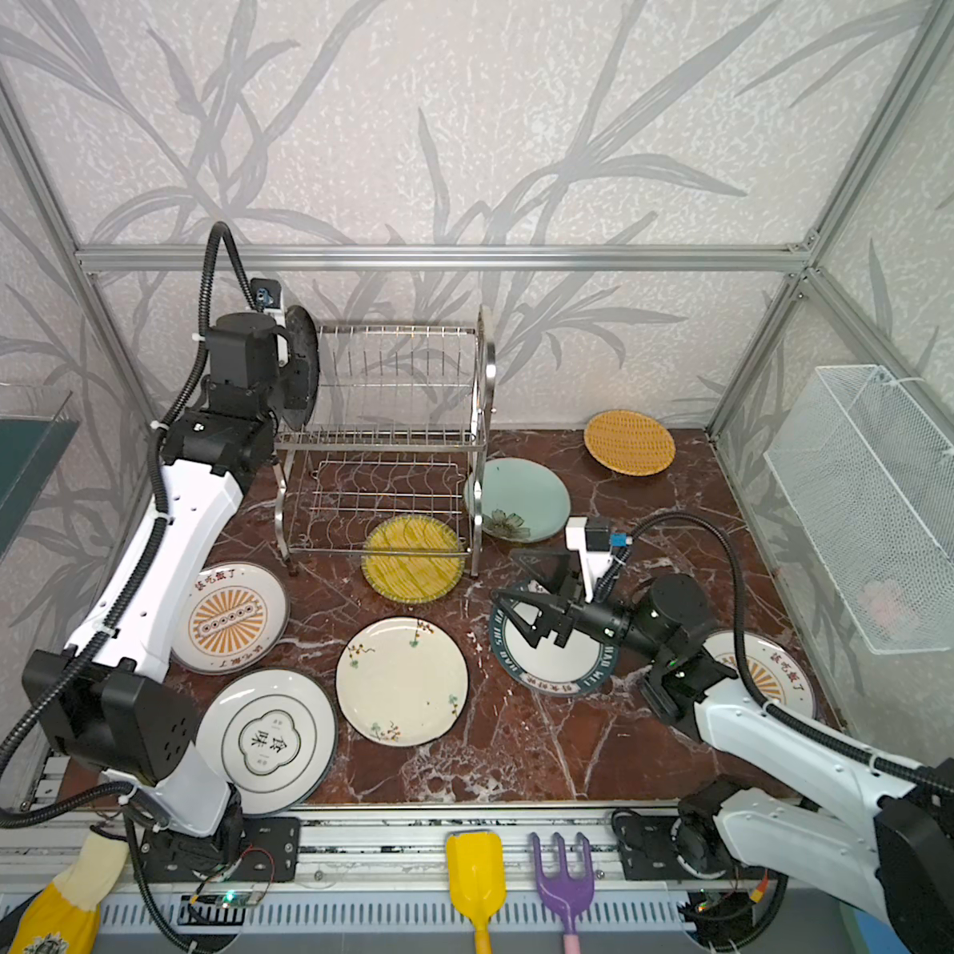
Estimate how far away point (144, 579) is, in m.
0.464
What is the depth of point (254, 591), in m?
0.997
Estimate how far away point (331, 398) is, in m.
1.244
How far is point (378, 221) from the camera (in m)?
0.949
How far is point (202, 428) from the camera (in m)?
0.540
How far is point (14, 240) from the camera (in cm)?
85.6
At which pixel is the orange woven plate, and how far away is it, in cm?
(631, 445), 121.3 cm
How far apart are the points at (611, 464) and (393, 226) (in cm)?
61.1
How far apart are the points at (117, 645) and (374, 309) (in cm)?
78.4
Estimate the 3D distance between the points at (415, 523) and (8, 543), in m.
0.615
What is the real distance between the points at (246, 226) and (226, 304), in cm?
15.7
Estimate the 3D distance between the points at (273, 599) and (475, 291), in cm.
64.1
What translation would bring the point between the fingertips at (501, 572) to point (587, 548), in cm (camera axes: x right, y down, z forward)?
8.6, -3.8, -7.2
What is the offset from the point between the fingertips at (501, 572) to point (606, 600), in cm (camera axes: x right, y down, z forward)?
11.4, 2.5, -5.1
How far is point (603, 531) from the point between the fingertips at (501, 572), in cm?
14.2
